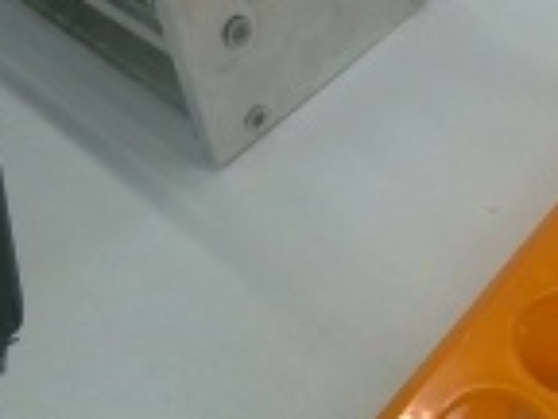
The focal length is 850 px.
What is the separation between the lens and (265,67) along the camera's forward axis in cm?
22.6

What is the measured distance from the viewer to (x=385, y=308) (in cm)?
20.0

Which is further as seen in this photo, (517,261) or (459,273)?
(459,273)

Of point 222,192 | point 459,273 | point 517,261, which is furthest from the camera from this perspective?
point 222,192

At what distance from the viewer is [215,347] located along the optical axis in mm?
202

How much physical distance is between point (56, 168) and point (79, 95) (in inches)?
1.17

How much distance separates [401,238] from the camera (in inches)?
8.34

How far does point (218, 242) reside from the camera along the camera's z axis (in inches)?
8.69

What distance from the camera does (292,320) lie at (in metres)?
0.202

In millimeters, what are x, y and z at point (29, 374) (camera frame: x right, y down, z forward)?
(-58, 38, 206)

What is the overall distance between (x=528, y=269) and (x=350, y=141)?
0.099 meters

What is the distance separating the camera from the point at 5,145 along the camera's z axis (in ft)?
0.840

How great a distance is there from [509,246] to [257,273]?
0.063 metres

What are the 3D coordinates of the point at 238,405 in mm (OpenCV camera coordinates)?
(-8, 43, 191)

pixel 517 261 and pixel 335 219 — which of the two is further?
pixel 335 219

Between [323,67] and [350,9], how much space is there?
1.8cm

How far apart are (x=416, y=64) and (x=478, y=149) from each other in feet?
0.127

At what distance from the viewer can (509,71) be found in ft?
0.791

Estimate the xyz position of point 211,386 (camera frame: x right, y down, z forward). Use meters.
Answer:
(-0.015, 0.040, 0.196)

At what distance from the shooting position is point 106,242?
0.227m

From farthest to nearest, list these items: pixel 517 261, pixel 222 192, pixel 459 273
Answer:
1. pixel 222 192
2. pixel 459 273
3. pixel 517 261

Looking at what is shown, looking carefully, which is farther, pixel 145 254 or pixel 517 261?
pixel 145 254
